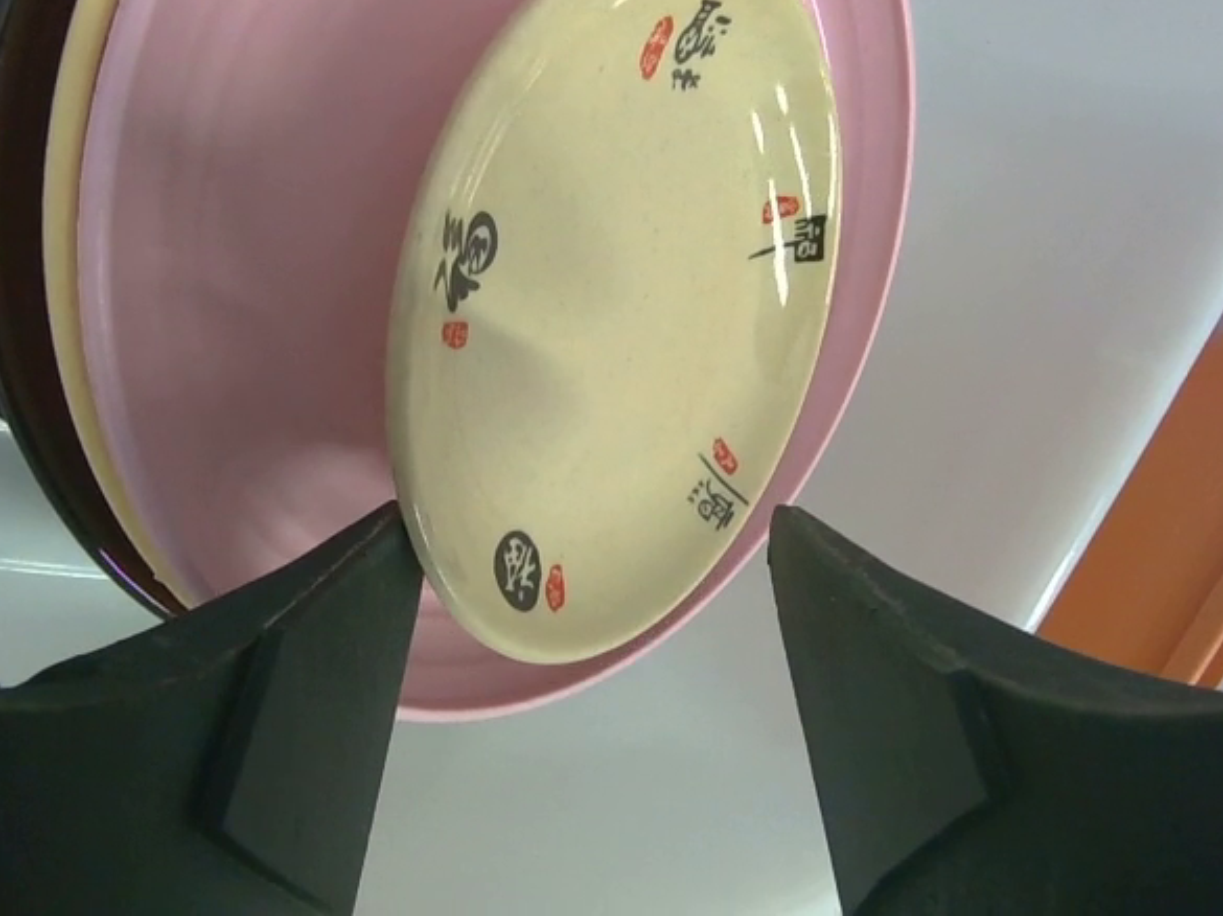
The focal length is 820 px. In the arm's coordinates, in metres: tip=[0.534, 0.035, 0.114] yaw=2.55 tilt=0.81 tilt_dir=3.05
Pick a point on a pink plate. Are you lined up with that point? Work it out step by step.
Pink plate: at (291, 57)
Where the gripper would land if it went straight down: (510, 464)
Error right in the image ≈ -0.026 m
Error up in the image ≈ 0.076 m
Image right, in the arm's axes = (cos(yaw), sin(yaw)) = (cos(2.55), sin(2.55)) = (-0.830, 0.558)
Image up, in the arm's axes = (-sin(yaw), cos(yaw)) = (-0.558, -0.830)
Move = error right * image right + error up * image up = -0.026 * (-0.830, 0.558) + 0.076 * (-0.558, -0.830) = (-0.021, -0.078) m
Goal = tip + move = (0.534, 0.035) + (-0.021, -0.078) = (0.513, -0.043) m
Length of the move = sqrt((-0.021)^2 + (-0.078)^2) = 0.081 m
Lined up (within 0.02 m)? 0.081 >= 0.02, so no
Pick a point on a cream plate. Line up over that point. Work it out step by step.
Cream plate: at (615, 279)
Where the gripper would land if it went straight down: (510, 464)
Error right in the image ≈ 0.035 m
Error up in the image ≈ 0.029 m
Image right, in the arm's axes = (cos(yaw), sin(yaw)) = (cos(2.55), sin(2.55)) = (-0.830, 0.558)
Image up, in the arm's axes = (-sin(yaw), cos(yaw)) = (-0.558, -0.830)
Move = error right * image right + error up * image up = 0.035 * (-0.830, 0.558) + 0.029 * (-0.558, -0.830) = (-0.045, -0.005) m
Goal = tip + move = (0.534, 0.035) + (-0.045, -0.005) = (0.489, 0.030) m
Length of the move = sqrt((-0.045)^2 + (-0.005)^2) = 0.045 m
Lined up already (within 0.02 m)? 0.045 >= 0.02, so no
